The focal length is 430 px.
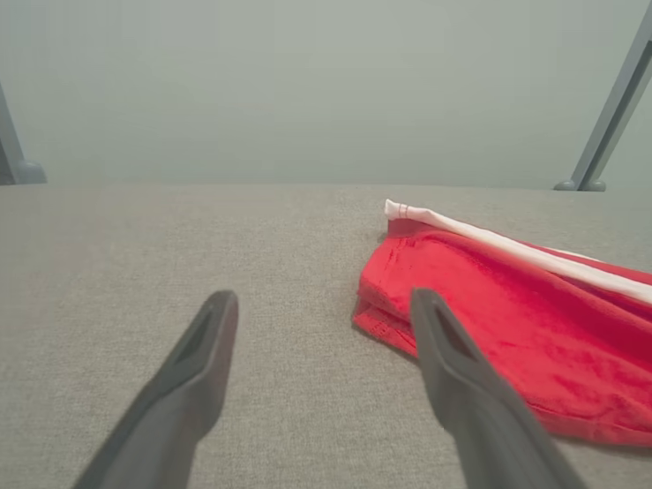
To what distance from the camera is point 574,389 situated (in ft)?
0.726

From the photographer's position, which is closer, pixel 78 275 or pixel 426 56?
pixel 78 275

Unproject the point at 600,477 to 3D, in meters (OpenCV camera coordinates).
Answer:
(0.136, 0.115, 0.201)

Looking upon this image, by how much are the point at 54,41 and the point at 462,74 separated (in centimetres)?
60.3

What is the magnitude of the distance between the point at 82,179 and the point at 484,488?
819 mm

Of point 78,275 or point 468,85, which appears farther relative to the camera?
point 468,85

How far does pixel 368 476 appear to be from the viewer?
0.195m

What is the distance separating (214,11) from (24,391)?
0.560 metres

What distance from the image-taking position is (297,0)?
2.012 ft

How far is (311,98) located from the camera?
27.37 inches

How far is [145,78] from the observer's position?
2.148 feet

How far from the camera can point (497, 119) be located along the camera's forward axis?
74.5cm

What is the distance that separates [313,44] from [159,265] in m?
0.471

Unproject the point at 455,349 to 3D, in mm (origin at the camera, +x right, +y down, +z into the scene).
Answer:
(26, 21, 83)

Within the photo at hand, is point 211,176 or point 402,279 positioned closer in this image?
point 402,279

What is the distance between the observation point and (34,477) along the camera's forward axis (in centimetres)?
18.3

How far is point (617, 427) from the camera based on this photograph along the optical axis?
0.204 m

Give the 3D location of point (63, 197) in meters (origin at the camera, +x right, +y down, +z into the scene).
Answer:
(-0.235, -0.042, 0.388)

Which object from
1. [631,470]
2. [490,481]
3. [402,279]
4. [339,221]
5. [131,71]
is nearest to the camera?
[490,481]

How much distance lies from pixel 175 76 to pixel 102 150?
0.179 metres

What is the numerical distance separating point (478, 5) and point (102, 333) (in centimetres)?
65.9

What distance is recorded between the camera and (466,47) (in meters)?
0.671

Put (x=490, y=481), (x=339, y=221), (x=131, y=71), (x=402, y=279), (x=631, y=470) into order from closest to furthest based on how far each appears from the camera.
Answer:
(x=490, y=481)
(x=631, y=470)
(x=402, y=279)
(x=339, y=221)
(x=131, y=71)
